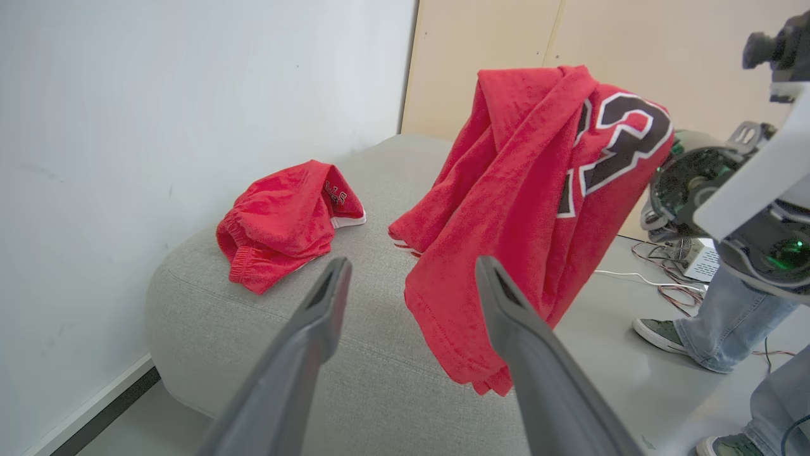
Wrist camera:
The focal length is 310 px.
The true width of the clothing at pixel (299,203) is 184 millimeters.
